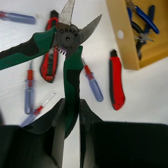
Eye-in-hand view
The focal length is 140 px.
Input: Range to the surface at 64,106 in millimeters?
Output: 123 millimetres.
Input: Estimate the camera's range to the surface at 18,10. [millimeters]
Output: 285 millimetres.
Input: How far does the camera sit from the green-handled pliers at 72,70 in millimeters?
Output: 114 millimetres.
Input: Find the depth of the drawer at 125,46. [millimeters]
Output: 334 millimetres.
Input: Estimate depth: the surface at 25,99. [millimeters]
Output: 303 millimetres.
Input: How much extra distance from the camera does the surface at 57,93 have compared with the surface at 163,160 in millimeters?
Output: 307 millimetres.
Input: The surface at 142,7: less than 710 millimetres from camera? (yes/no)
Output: Yes.
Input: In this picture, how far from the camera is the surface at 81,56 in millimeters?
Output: 110 millimetres.
